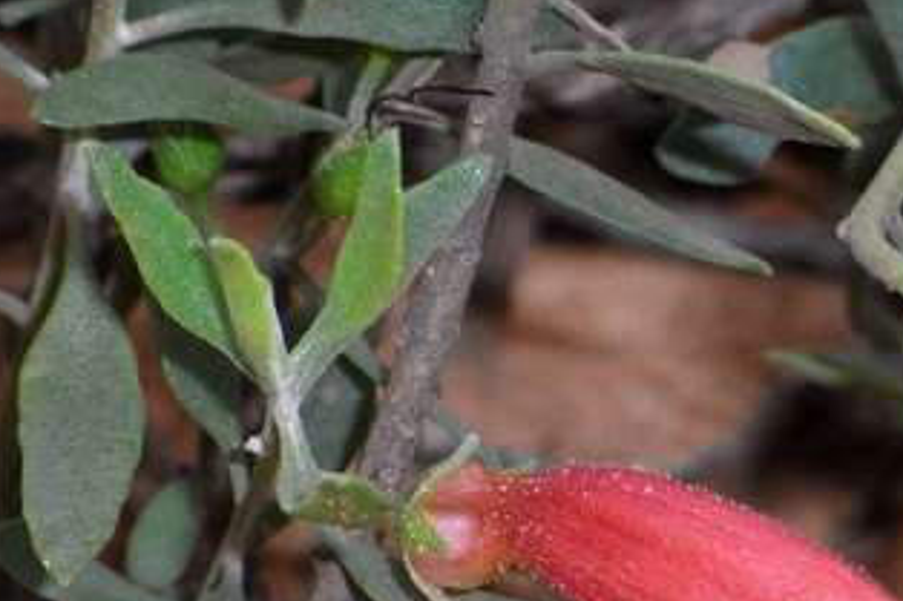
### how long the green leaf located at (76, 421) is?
Roughly 15 mm

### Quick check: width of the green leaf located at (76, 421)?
Roughly 5 mm

